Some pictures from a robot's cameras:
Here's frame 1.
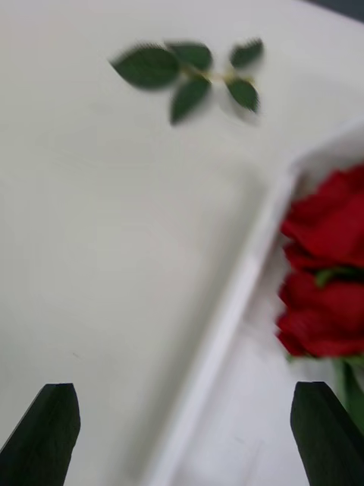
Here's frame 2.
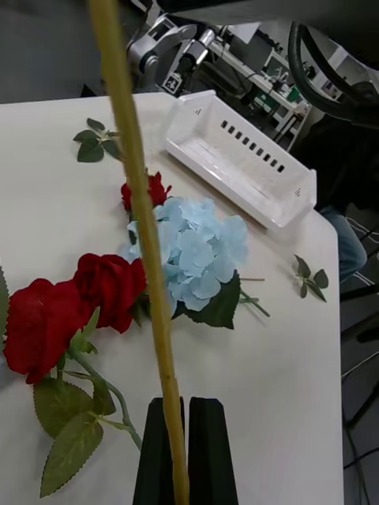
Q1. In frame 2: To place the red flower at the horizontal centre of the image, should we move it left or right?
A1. right

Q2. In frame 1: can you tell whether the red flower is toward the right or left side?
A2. right

